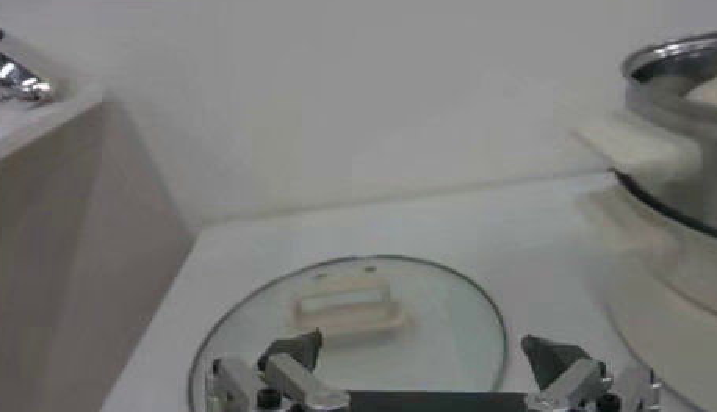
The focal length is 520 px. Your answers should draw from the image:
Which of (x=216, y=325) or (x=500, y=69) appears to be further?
(x=500, y=69)

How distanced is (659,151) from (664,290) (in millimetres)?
111

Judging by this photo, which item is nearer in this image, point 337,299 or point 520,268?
point 337,299

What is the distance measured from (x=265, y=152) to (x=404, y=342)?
1.142ft

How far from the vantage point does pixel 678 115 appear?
278 millimetres

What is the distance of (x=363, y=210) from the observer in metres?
0.700

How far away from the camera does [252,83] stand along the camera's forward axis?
2.154 feet

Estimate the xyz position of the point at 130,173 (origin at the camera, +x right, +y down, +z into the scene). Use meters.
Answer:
(-0.300, -0.043, 0.712)

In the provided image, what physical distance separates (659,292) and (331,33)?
0.461 meters

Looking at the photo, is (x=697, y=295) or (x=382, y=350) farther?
(x=382, y=350)

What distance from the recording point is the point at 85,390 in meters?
0.883

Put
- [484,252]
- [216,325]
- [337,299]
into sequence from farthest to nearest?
[484,252], [216,325], [337,299]

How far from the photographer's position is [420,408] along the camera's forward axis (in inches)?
6.06

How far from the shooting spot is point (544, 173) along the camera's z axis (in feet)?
2.296

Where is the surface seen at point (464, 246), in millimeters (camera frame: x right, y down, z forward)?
(121, 47, 580)

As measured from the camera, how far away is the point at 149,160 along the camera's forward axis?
704 millimetres

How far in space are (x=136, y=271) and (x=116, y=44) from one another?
322 millimetres

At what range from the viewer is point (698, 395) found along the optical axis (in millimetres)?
327

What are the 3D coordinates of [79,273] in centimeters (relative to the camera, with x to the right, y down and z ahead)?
(-40.4, 9.8, 78.2)

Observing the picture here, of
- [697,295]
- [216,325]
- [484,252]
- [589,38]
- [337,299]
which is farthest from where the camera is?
[589,38]

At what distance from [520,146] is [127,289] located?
60.7 centimetres

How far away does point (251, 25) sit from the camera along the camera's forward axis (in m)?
0.627

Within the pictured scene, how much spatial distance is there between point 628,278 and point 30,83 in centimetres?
63.7
